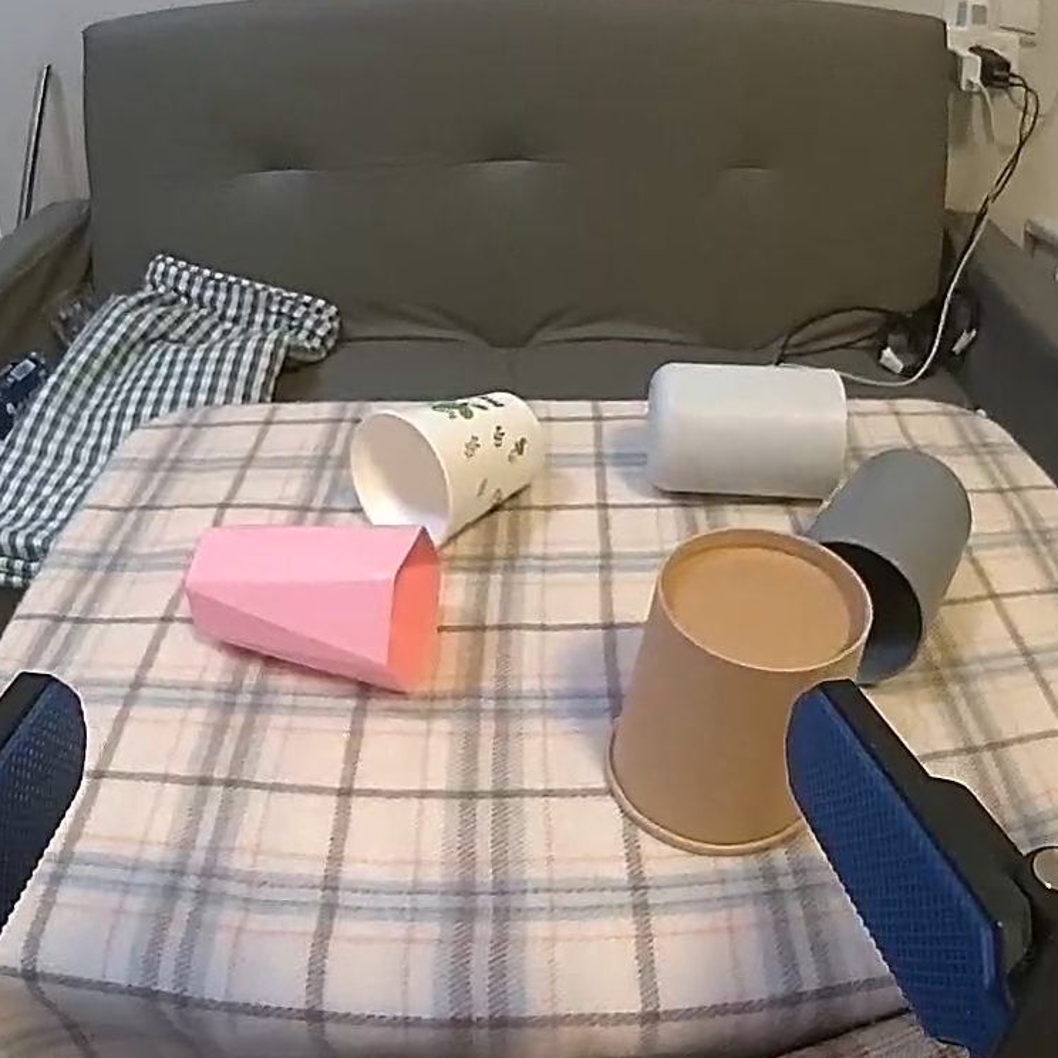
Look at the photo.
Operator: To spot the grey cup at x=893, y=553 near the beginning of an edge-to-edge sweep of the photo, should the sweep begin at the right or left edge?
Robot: right
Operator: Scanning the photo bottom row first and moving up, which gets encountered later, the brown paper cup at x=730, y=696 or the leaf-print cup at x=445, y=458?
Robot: the leaf-print cup
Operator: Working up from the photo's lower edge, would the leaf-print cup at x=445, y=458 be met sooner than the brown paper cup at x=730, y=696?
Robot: no
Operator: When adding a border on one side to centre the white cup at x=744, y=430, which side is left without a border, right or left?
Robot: left
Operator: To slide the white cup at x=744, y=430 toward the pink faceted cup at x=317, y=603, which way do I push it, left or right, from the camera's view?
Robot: left
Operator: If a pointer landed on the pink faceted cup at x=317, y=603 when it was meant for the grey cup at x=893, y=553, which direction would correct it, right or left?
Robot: right
